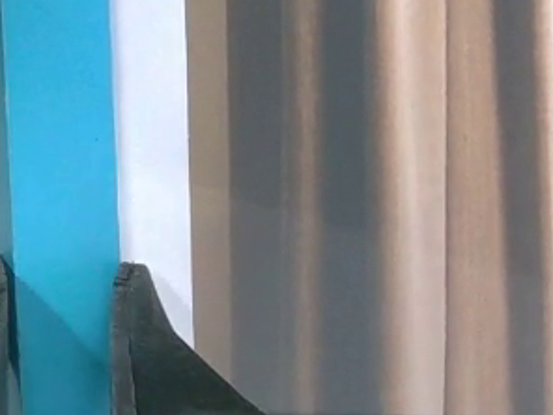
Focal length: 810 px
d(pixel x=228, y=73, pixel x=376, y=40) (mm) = 41
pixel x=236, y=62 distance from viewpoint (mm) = 171
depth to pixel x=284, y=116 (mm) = 178
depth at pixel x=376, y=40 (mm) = 194
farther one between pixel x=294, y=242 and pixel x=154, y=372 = pixel x=294, y=242
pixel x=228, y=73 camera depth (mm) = 170
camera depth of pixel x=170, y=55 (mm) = 161
